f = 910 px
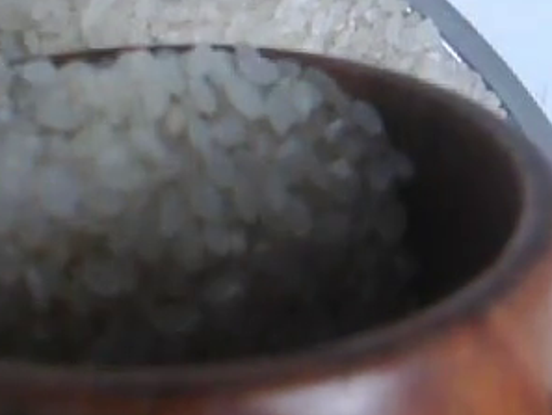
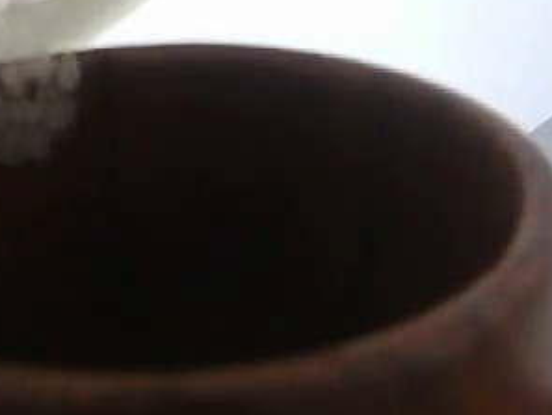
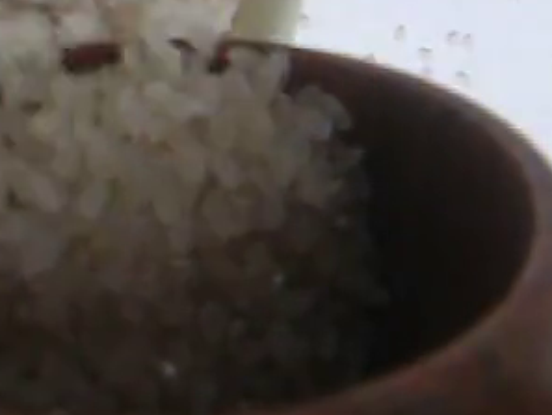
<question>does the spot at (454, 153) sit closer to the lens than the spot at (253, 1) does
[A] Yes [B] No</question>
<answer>[A] Yes</answer>
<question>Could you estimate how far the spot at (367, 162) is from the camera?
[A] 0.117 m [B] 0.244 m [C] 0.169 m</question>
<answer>[A] 0.117 m</answer>
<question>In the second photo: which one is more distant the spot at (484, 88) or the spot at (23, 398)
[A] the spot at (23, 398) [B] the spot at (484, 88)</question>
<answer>[B] the spot at (484, 88)</answer>
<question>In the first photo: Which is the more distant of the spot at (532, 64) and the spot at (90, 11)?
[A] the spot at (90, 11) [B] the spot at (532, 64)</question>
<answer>[B] the spot at (532, 64)</answer>
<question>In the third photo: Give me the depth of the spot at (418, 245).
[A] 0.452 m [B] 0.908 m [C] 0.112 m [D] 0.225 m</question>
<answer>[C] 0.112 m</answer>
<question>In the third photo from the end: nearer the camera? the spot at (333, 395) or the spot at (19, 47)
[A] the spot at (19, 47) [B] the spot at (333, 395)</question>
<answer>[B] the spot at (333, 395)</answer>
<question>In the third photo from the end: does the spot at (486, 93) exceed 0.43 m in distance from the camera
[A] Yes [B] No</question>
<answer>[B] No</answer>
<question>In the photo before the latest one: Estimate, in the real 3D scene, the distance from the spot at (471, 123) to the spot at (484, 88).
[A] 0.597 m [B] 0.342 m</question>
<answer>[B] 0.342 m</answer>
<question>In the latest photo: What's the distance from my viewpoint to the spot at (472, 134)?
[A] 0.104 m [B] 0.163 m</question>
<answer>[A] 0.104 m</answer>
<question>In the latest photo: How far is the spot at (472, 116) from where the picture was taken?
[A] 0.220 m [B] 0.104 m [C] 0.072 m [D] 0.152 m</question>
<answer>[B] 0.104 m</answer>
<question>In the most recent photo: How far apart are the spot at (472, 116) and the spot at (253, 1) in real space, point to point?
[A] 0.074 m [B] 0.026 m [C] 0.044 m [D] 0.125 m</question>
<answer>[A] 0.074 m</answer>
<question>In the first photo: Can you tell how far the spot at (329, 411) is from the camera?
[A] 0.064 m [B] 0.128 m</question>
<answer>[A] 0.064 m</answer>
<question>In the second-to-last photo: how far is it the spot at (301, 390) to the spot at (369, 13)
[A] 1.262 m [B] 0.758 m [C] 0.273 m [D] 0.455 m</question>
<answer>[C] 0.273 m</answer>
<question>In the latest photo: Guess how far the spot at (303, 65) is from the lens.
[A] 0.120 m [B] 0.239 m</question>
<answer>[A] 0.120 m</answer>
